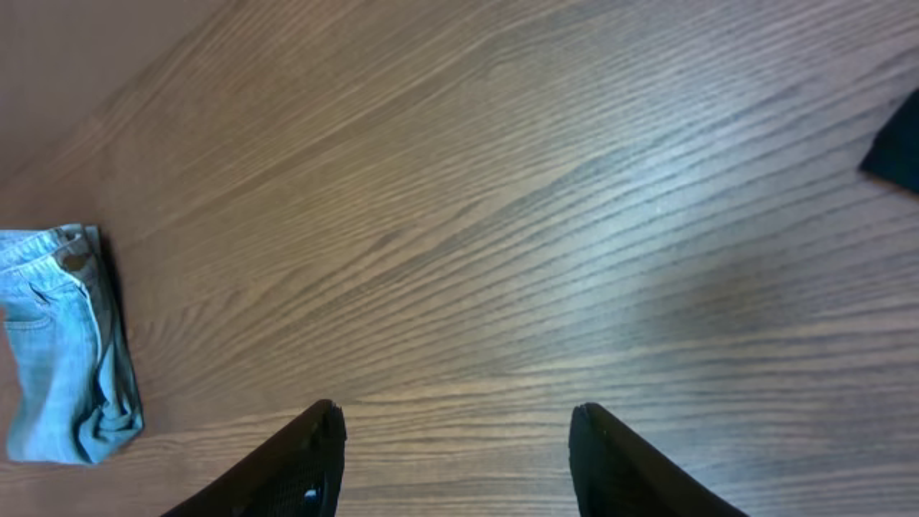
distance from fingertips to the black garment at 892,160: 25.8 cm
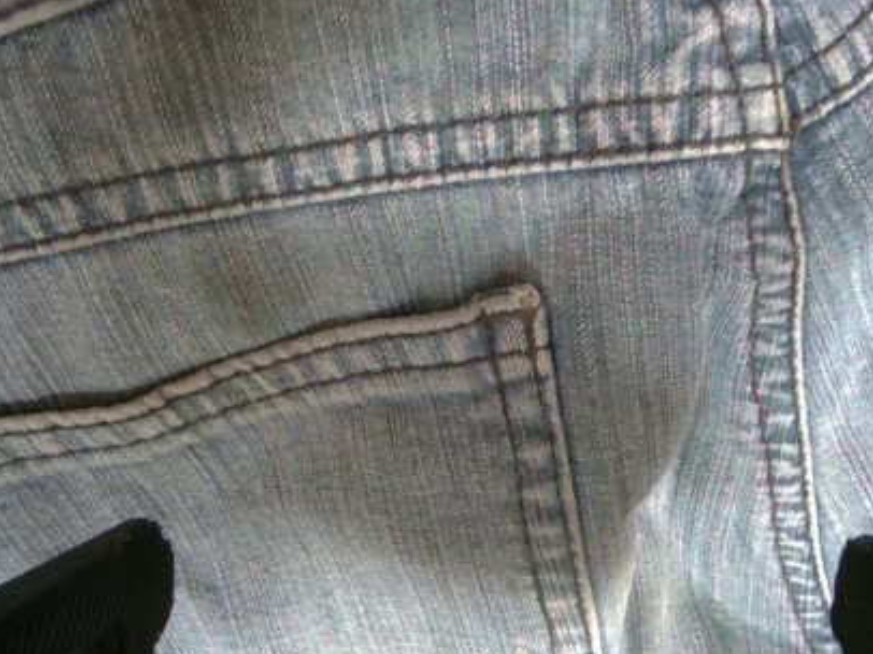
distance from fingertips to the denim at 532,267: 5.5 cm
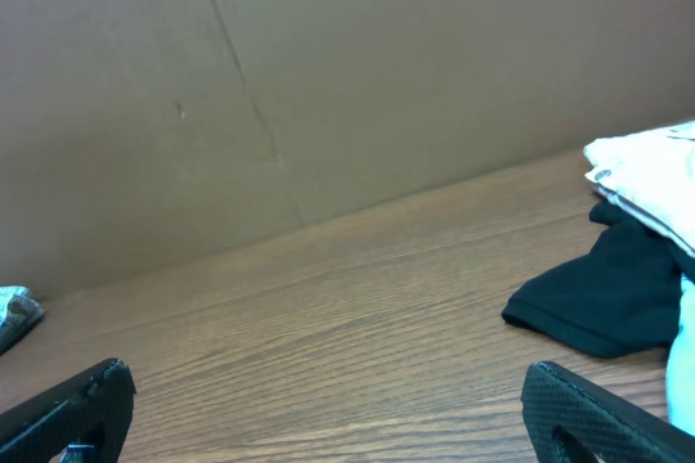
distance from fingertips to the black garment at 601,302: 29.4 cm
